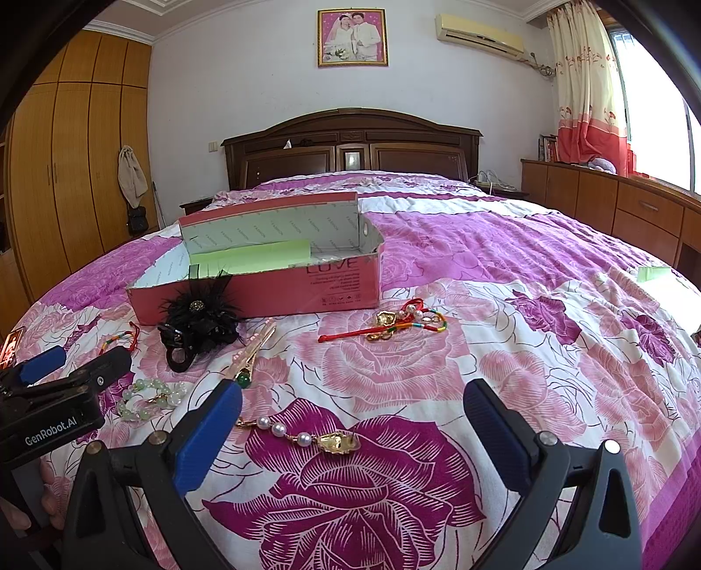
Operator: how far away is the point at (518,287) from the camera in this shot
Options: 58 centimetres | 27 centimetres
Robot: 27 centimetres
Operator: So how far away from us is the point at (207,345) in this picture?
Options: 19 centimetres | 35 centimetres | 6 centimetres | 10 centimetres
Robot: 19 centimetres
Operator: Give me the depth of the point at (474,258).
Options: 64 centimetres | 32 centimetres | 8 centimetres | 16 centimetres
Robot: 32 centimetres
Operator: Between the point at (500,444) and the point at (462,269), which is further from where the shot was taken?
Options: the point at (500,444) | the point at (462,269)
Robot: the point at (462,269)
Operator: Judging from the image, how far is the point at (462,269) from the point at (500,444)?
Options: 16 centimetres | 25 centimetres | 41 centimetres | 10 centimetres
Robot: 25 centimetres
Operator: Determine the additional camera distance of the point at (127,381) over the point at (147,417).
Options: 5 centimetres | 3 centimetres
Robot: 3 centimetres
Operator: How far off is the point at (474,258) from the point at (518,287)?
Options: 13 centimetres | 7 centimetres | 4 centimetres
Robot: 7 centimetres
